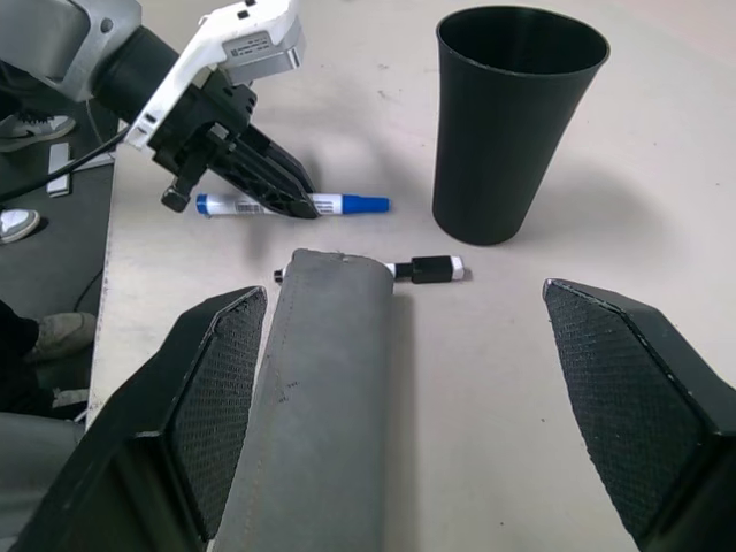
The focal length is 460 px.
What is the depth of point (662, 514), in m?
0.064
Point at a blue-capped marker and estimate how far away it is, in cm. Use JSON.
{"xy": [211, 204], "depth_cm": 26.9}
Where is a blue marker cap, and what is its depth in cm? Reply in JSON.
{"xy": [353, 204], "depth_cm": 27.2}
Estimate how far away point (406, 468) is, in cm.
17.9
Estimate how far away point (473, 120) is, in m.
0.207
